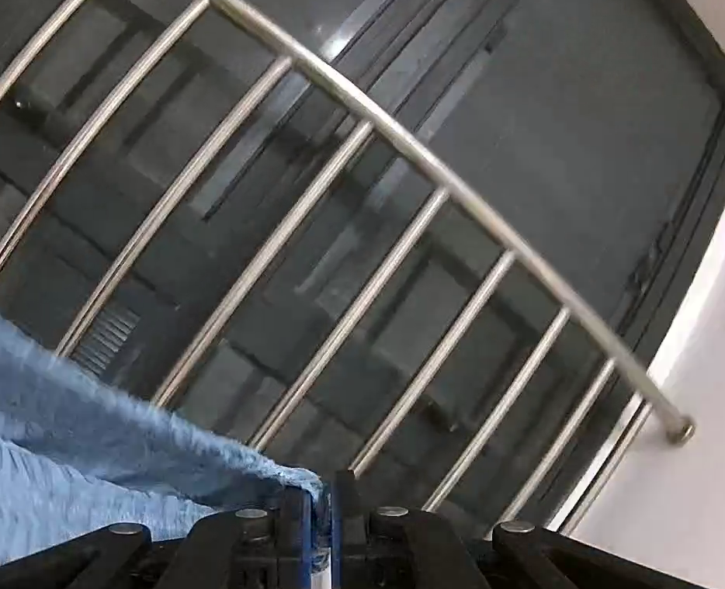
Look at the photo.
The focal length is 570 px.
Would you say the spot at (674, 14) or the spot at (89, 228) is farther from the camera?
A. the spot at (89, 228)
B. the spot at (674, 14)
=> B
which one is more distant the spot at (598, 84) or the spot at (168, 140)
A. the spot at (168, 140)
B. the spot at (598, 84)
=> B
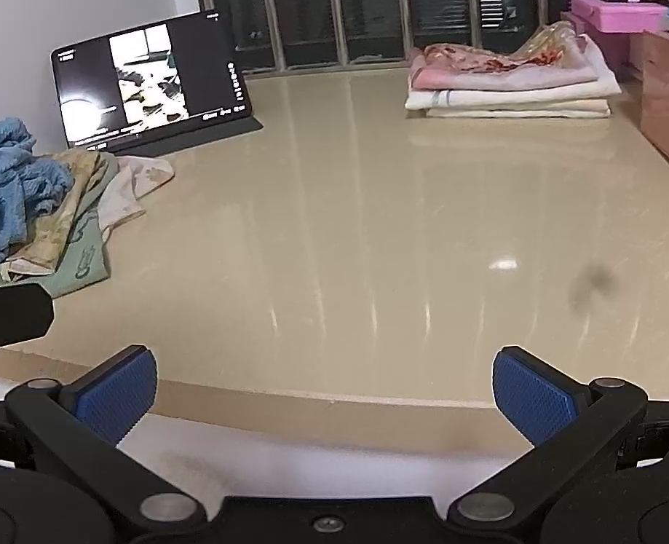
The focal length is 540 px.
Would you say the spot at (507, 243) or the spot at (648, 366) is farther from the camera?
A. the spot at (507, 243)
B. the spot at (648, 366)
=> A
which one is more distant the spot at (438, 424) or the spot at (270, 277)
A. the spot at (438, 424)
B. the spot at (270, 277)
=> B
